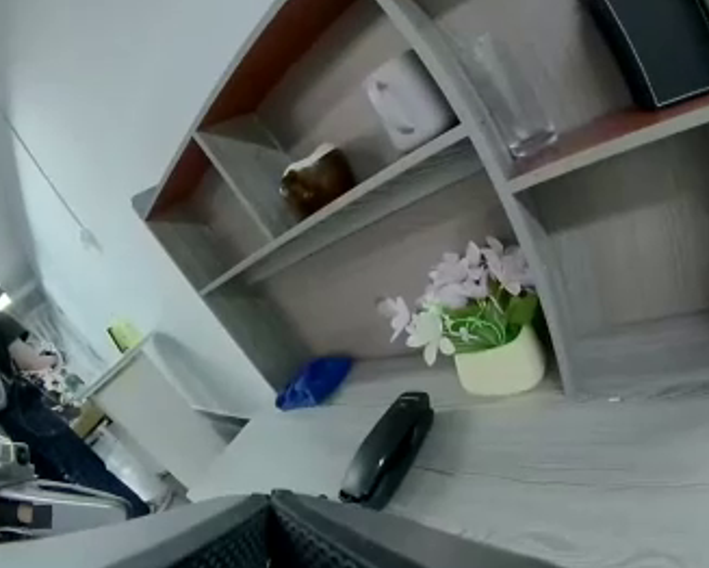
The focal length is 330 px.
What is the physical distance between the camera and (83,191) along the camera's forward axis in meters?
1.14

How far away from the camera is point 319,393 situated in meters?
0.67

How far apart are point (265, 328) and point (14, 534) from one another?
0.68m

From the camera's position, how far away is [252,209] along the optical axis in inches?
18.54

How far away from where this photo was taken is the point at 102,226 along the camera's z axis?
1.21 metres

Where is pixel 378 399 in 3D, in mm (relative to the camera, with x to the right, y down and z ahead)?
(49, 214, 591)

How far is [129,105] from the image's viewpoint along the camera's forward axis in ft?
2.39

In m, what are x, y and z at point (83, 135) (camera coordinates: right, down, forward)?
(-0.942, -0.592, 0.910)

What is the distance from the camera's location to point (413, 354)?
0.67 metres

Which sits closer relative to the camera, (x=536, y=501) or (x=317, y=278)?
(x=536, y=501)

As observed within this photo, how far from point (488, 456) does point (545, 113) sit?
40.5 centimetres

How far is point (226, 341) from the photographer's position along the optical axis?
117.7 centimetres

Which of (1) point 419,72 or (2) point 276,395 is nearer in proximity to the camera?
(1) point 419,72

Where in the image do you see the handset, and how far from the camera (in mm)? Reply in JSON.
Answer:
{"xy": [391, 449], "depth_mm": 397}

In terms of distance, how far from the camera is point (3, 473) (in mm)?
131

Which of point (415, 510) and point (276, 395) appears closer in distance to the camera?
point (415, 510)

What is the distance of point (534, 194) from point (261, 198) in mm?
379

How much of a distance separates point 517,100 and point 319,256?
42.0 centimetres
